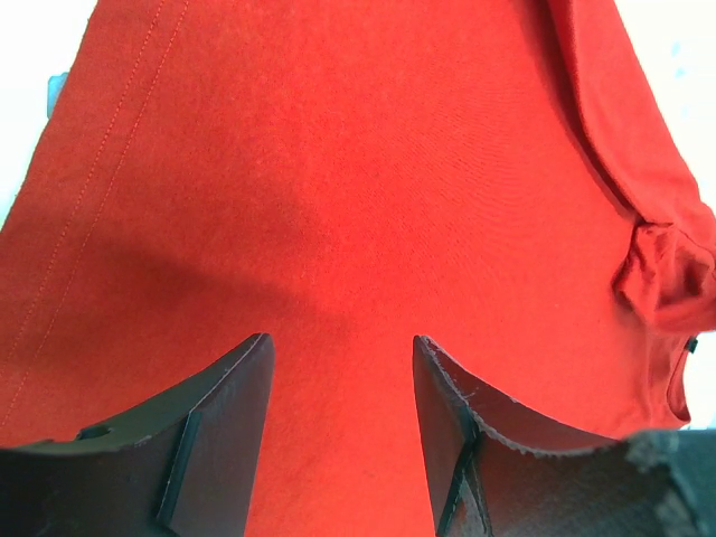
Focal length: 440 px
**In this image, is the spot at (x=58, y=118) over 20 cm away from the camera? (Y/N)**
N.

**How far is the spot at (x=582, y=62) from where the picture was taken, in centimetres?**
25.3 cm.

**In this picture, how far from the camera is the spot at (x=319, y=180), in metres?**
0.186 m.

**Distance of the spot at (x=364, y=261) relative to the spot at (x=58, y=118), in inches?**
5.1 in.

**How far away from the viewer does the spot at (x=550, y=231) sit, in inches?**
11.4 in.

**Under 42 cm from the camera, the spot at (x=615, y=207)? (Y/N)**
Y.

